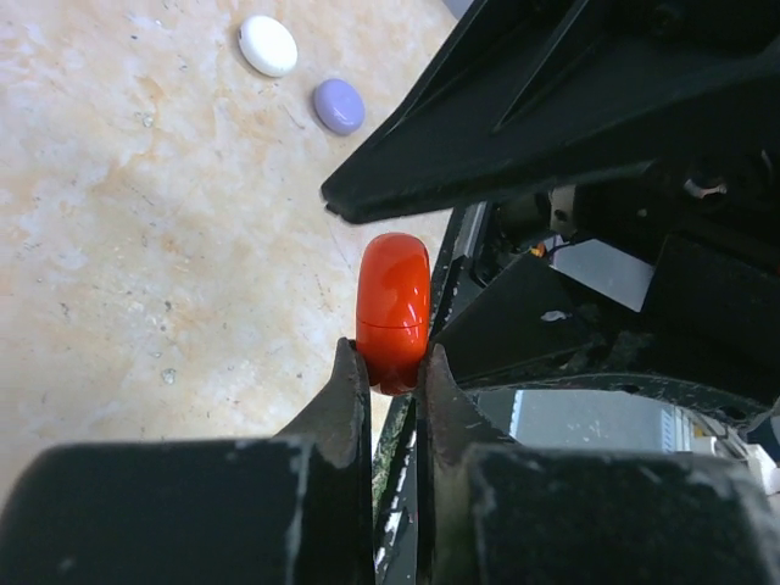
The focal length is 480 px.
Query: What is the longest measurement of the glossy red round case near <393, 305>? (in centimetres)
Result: It's 4.5cm long.
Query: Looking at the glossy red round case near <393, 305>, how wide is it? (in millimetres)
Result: Close to 20mm.
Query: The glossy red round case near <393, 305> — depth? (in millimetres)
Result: 123mm, roughly.
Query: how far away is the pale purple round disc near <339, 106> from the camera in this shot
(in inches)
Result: Its depth is about 16.4in.
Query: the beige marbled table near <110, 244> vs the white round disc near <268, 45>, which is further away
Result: The white round disc.
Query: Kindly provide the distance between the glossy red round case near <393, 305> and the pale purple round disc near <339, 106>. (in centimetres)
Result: Best guess: 34.0cm.
